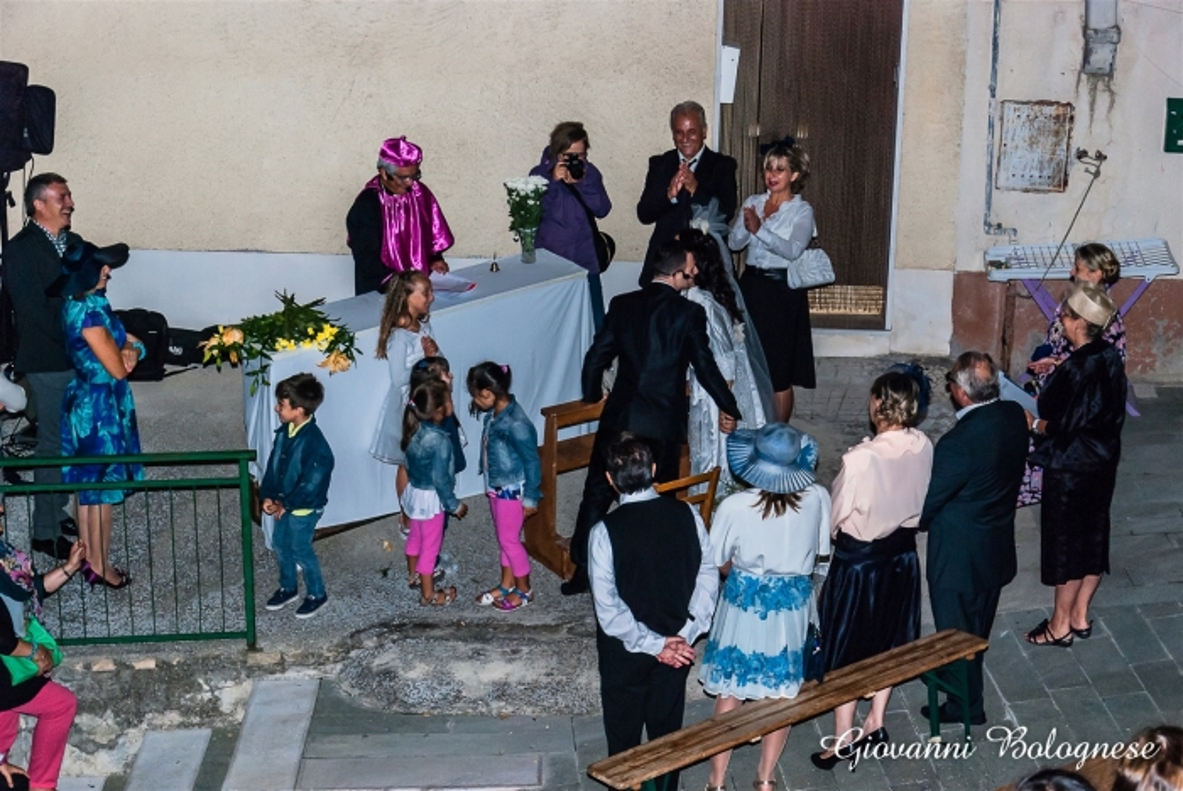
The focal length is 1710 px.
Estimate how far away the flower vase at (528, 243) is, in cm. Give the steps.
Opposite edges: (527, 228), (527, 263)
Physical size ≈ 21.2 cm
Size in pixels = 263 - 228 = 35 px
Distance from the camera = focal length · physical size / size in pixels = 1710 · 21.2 / 35 = 1035.8 cm
